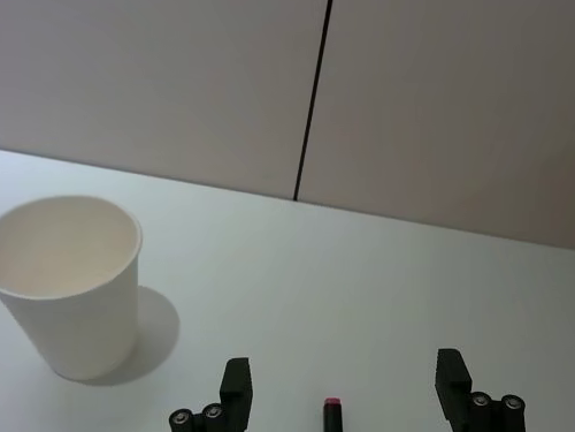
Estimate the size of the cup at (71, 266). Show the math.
Physical span ≈ 12.4 cm
Endpoints: (23, 205), (134, 344)
Span in pixels = sqrt((134 - 23)^2 + (344 - 205)^2) = 178 px
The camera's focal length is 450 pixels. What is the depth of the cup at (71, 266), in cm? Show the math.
Distance = focal length * physical span / span in pixels = 450 * 12.4 / 178 = 31.3 cm
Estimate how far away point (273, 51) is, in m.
0.40
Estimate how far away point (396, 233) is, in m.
0.52
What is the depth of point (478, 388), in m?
0.40
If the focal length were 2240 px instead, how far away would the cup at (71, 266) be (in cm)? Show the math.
Distance = focal length * physical span / span in pixels = 2240 * 12.4 / 178 = 156.0 cm
